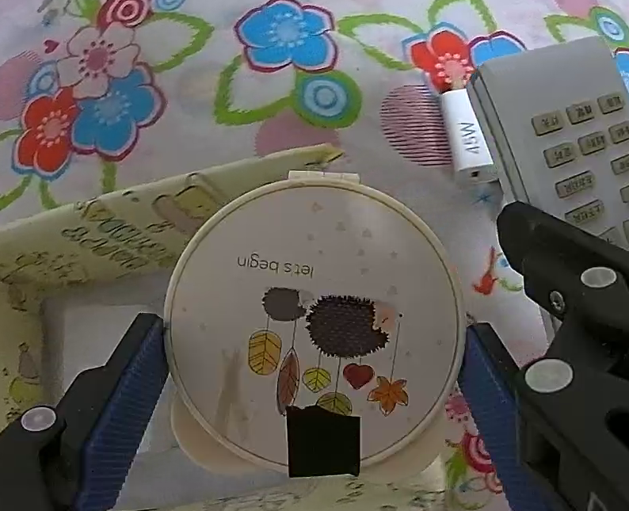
Prompt: the camera and the point at <363, 367> more than 5cm apart? Return JSON.
Response: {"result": true}

Prompt: From this vantage point, how far off is the point at <230, 78> in cm? Return JSON.
Response: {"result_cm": 31.9}

Prompt: Depth check: is the point at <310, 407> in front of the point at <281, 80> from the camera's point of view? Return JSON.
Response: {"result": true}

Prompt: distance from camera to the point at <516, 97> in cm? Return JSON.
Response: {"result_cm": 11.4}

Prompt: please estimate depth for the point at <150, 307>
Report lengths in cm. Return JSON.
Response: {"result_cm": 25.6}

Prompt: What's the z-distance of the point at <189, 317> from the camera in cm? Return JSON.
Response: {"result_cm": 11.5}

